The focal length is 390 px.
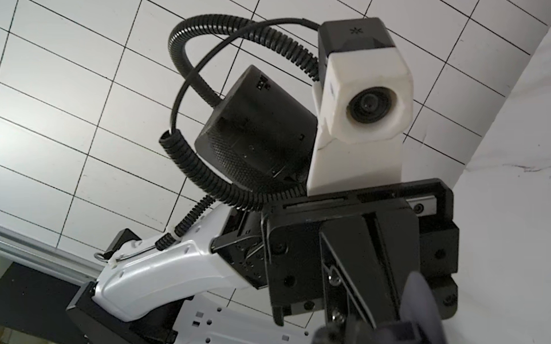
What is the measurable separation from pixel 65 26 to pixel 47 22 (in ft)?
0.087

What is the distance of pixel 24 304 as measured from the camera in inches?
33.87

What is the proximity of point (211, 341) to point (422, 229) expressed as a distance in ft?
1.086

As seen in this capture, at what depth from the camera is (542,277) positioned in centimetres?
39.7

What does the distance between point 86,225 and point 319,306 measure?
0.673 m

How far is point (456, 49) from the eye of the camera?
2.006 ft

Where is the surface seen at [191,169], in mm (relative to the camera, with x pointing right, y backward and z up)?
(-39, -198, 3)

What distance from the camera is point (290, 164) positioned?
244 mm

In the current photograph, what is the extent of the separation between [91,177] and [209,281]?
48.2 cm

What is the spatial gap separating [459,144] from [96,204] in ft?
2.188

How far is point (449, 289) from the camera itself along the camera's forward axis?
17.9cm

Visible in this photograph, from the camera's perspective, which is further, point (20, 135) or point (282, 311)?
point (20, 135)

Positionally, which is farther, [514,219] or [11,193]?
[11,193]

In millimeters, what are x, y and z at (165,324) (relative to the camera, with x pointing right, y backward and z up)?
(-106, -436, -141)

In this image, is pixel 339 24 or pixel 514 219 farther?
pixel 514 219

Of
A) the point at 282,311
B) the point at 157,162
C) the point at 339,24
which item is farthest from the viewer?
the point at 157,162

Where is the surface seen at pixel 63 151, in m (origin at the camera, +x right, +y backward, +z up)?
(-0.352, -0.734, 0.039)

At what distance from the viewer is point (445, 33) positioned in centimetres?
60.3

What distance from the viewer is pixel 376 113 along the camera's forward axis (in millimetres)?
146

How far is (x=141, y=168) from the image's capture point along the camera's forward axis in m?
0.733

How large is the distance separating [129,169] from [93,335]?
1.181ft

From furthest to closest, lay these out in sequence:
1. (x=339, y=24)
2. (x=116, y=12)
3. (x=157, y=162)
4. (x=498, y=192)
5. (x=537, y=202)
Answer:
(x=157, y=162) → (x=116, y=12) → (x=498, y=192) → (x=537, y=202) → (x=339, y=24)

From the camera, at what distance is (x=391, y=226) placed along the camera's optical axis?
0.558ft
